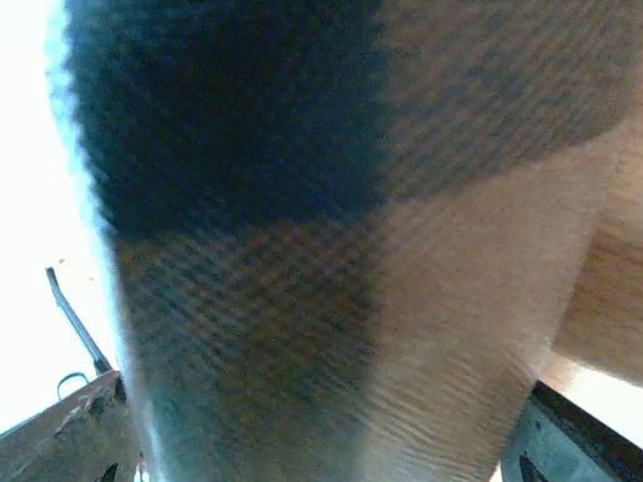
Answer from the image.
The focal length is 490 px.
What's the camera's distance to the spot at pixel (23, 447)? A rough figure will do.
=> Its depth is about 6 centimetres.
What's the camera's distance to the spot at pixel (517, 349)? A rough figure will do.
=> Its depth is about 8 centimetres.
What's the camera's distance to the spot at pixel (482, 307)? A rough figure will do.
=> Its depth is about 7 centimetres.
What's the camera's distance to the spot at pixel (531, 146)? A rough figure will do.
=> Its depth is about 6 centimetres.
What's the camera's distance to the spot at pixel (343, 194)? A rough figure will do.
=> Its depth is about 6 centimetres.
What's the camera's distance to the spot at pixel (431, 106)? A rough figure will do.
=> Its depth is about 6 centimetres.
